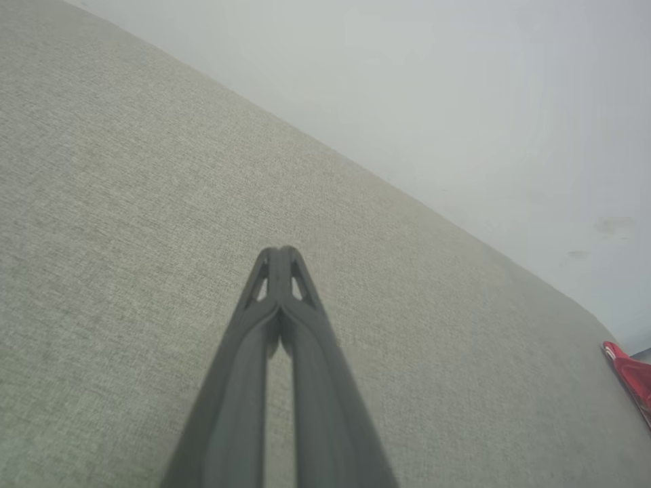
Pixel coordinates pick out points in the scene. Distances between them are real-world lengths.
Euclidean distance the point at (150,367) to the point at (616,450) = 44.2 cm.
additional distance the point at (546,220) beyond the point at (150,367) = 60.4 cm.
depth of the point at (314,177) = 35.4 cm.
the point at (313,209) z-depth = 30.7 cm.
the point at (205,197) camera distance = 24.0 cm.
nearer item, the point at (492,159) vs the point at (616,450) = The point at (616,450).
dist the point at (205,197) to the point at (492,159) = 61.7 cm.
